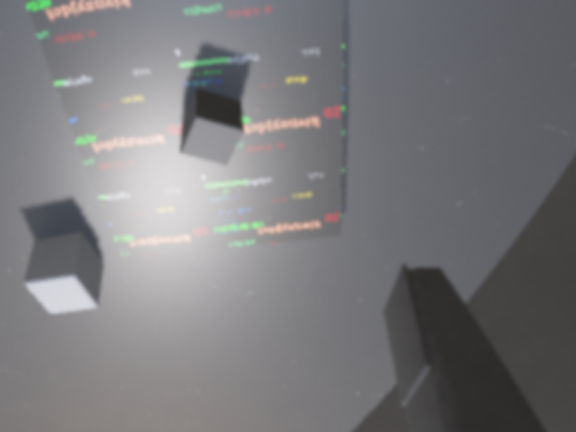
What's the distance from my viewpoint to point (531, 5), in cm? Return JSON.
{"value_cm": 28.2}

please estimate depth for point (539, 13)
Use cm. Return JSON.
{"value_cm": 28.7}

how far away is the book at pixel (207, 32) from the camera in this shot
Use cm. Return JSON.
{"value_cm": 26.4}

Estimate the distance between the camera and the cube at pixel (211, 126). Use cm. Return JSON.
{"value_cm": 27.6}

